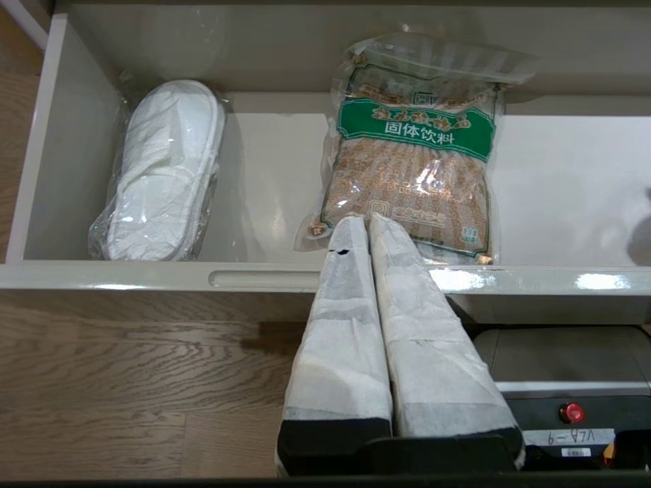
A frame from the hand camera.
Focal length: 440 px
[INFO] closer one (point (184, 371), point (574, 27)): Point (574, 27)
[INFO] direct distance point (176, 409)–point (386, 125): 67.0 cm
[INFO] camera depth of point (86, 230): 48.6 cm
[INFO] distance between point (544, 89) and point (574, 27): 12.4 cm
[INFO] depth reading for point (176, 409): 85.5 cm
